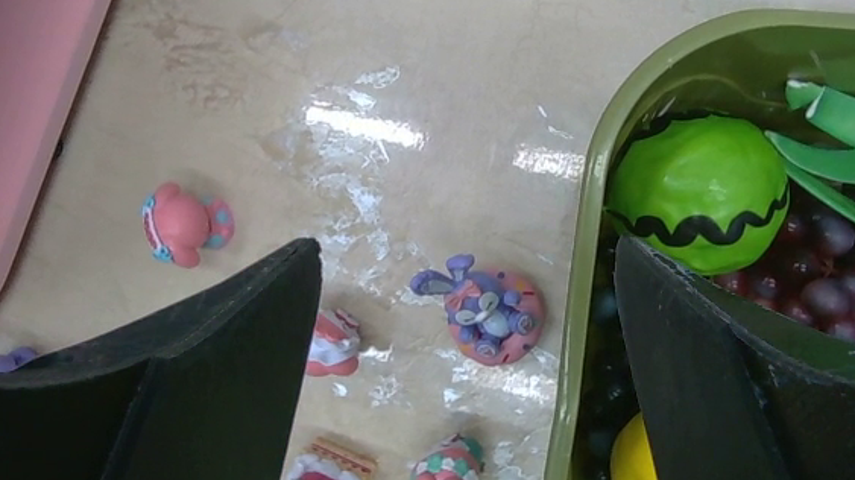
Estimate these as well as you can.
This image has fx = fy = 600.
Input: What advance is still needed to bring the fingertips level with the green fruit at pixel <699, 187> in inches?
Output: 3.1 inches
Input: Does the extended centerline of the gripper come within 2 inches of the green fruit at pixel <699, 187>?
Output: no
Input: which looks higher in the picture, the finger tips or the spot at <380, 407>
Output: the finger tips
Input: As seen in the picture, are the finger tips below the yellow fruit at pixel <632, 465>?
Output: no
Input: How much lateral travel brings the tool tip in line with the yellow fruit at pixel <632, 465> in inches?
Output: 3.0 inches right
